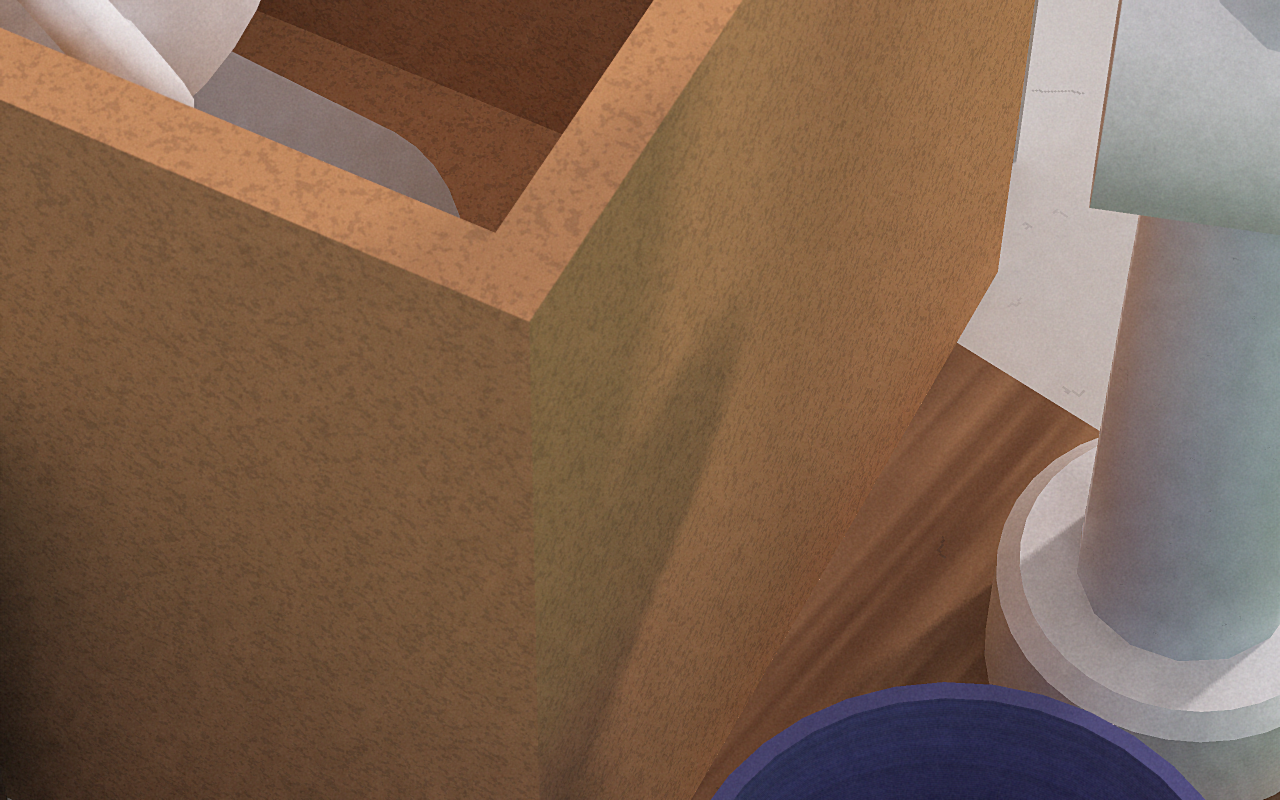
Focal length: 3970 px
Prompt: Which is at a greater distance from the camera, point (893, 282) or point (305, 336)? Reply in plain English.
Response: Point (893, 282), it's more distant.

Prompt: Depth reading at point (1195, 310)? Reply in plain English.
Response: 64.6 cm, roughly.

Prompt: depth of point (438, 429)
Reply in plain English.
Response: Its depth is about 57.1 cm.

